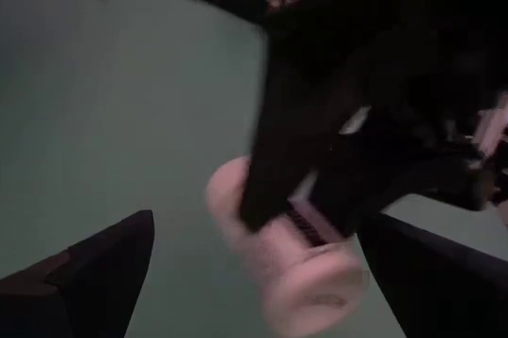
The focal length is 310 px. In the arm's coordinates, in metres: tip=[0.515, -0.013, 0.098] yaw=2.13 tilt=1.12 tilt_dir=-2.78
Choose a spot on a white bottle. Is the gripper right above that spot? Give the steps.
White bottle: at (311, 278)
Going straight down, the gripper lands at: (257, 225)
Error right in the picture: about 0.012 m
Error up in the picture: about -0.022 m
Picture right, in the arm's axes = (cos(yaw), sin(yaw)) = (cos(2.13), sin(2.13)) = (-0.531, 0.848)
Picture up, in the arm's axes = (-sin(yaw), cos(yaw)) = (-0.848, -0.531)
Move = error right * picture right + error up * picture up = 0.012 * (-0.531, 0.848) + (-0.022) * (-0.848, -0.531) = (0.012, 0.022) m
New position = tip + move = (0.515, -0.013) + (0.012, 0.022) = (0.527, 0.009) m
Length of the move = sqrt(0.012^2 + 0.022^2) = 0.025 m
Lined up (within 0.02 m)? 0.025 >= 0.02, so no
